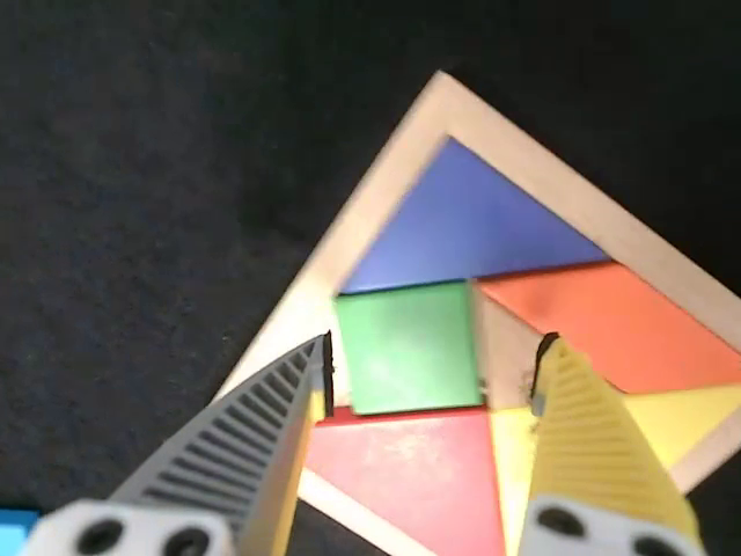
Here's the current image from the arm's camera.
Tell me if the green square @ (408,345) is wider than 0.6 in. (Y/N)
Y
